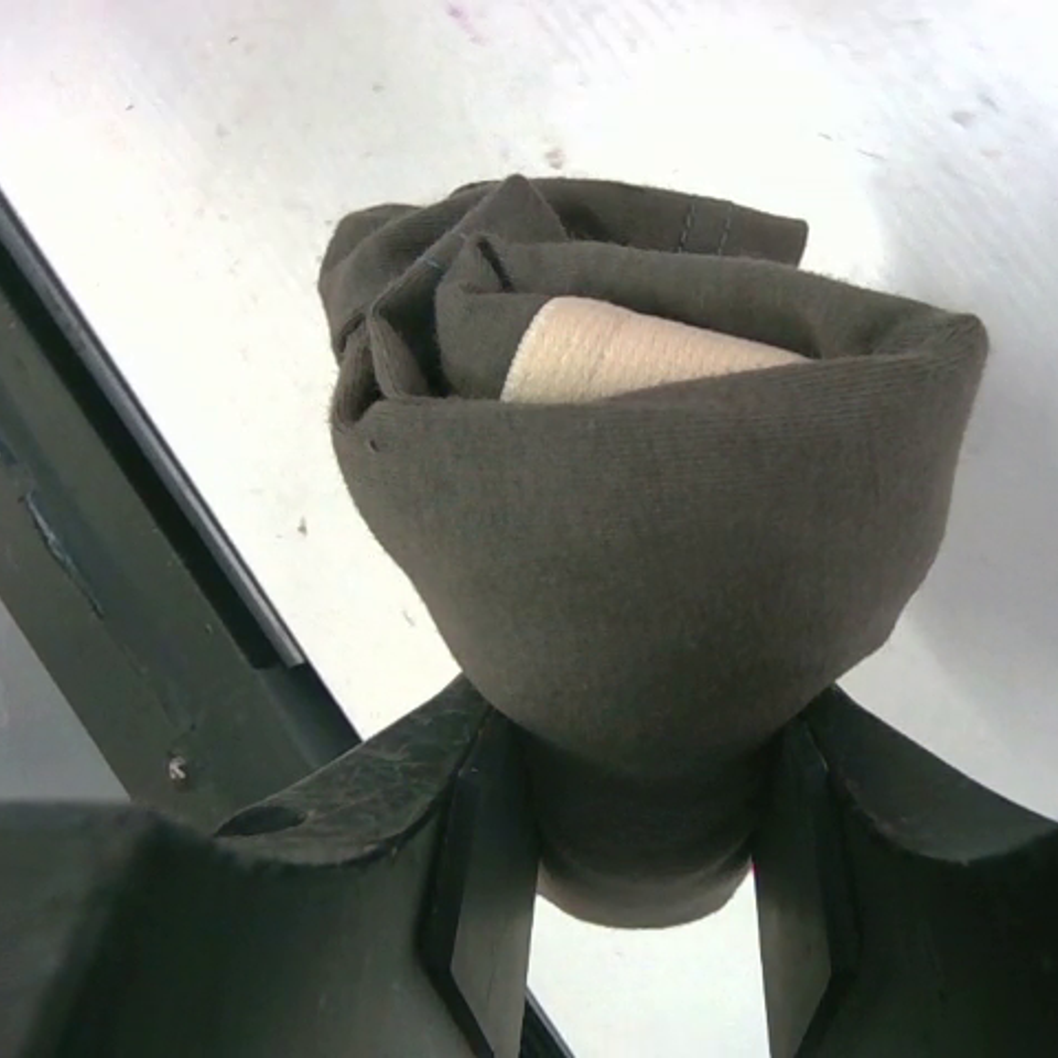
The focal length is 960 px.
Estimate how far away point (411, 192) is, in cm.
25.5
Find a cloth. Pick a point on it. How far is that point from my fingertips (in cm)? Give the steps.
Where the fingertips would meet: pixel (645, 646), depth ≈ 14.9 cm
Cloth: pixel (662, 541), depth ≈ 8.3 cm
Forward = object depth - fingertip depth = 8.3 - 14.9 = -6.6 cm
Right of the fingertips ≈ 0.3 cm
Down from the fingertips ≈ -1.7 cm
Distance = √(forward² + right² + down²) = √((-6.6)² + 0.3² + (-1.7)²) = 6.8 cm
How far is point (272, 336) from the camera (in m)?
0.298
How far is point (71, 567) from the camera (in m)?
0.394
